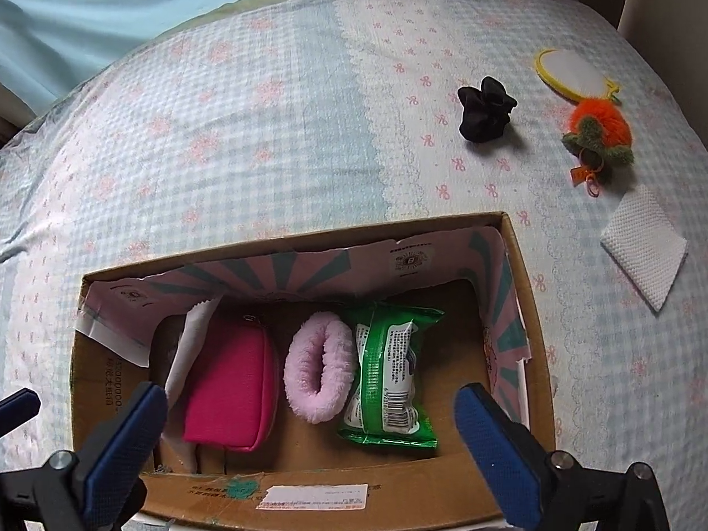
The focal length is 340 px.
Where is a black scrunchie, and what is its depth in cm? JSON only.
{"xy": [485, 109], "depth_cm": 26.1}
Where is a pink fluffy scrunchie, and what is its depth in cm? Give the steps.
Position in the image: (319, 365)
Endpoints: (305, 420), (335, 314)
Size in pixels = sqrt((335 - 305)**2 + (420 - 314)**2) = 110 px
Real size ~ 7.6 cm
Depth = focal length * real size / size in pixels = 340 * 7.6 / 110 = 23.5 cm
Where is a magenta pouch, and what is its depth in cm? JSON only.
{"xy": [232, 393], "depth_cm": 23.8}
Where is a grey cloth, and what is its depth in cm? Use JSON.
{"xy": [185, 348], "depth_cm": 22.8}
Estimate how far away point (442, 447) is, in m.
0.22
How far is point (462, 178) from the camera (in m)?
0.28
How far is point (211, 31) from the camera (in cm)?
45.8
